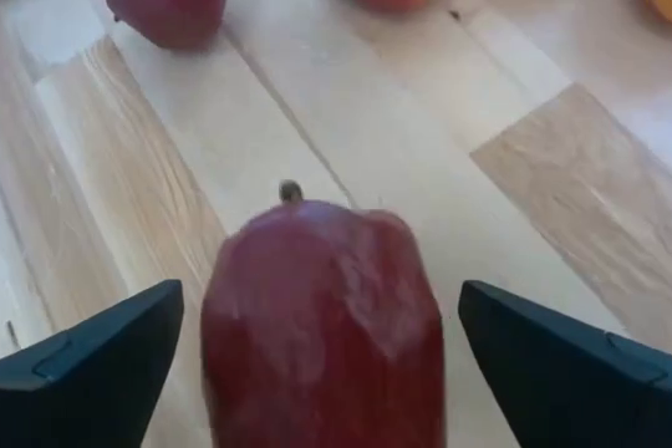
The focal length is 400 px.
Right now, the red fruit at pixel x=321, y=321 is 1.9 centimeters from the gripper tips.
